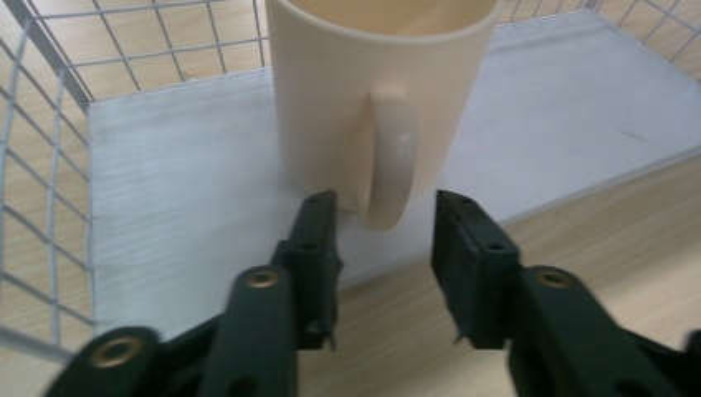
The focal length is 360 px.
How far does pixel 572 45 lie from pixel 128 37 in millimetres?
344

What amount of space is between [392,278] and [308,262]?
0.105m

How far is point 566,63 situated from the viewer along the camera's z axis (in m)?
0.269

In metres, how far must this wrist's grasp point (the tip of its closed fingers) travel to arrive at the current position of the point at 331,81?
0.049

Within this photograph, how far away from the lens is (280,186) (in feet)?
0.588

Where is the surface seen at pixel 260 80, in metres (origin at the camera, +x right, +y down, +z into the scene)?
(-0.057, -0.074, 0.225)

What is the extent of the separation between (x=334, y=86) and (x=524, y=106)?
0.167m

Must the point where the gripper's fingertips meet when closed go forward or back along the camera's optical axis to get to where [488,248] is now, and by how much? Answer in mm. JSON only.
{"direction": "back", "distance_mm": 39}

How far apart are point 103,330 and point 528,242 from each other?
198mm

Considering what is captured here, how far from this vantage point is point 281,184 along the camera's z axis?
180mm

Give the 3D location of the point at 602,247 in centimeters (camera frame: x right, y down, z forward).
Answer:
(13.6, 2.6, 19.2)

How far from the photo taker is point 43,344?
10.5cm

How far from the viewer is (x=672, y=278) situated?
7.28 inches

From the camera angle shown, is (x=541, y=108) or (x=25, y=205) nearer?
(x=25, y=205)

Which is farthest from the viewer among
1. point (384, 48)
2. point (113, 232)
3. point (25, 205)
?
point (25, 205)

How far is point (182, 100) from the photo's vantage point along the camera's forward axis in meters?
0.208

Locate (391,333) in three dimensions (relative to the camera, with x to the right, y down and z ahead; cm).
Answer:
(1.8, 5.9, 15.7)

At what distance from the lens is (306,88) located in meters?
0.126

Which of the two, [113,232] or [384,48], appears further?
[113,232]

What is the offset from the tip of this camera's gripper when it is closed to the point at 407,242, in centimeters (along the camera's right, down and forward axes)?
(1.7, 1.3, 5.3)

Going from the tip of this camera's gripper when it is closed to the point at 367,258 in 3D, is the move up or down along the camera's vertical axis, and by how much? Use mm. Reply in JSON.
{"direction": "down", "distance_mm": 19}

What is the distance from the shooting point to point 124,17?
277 mm

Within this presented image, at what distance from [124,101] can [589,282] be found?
0.269 m

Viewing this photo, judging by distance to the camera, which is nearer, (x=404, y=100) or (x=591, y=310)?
(x=591, y=310)

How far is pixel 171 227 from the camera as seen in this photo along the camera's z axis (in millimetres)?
161

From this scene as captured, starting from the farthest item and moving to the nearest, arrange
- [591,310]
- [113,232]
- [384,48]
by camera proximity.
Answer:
[113,232] > [384,48] > [591,310]

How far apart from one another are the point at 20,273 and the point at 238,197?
3.94 inches
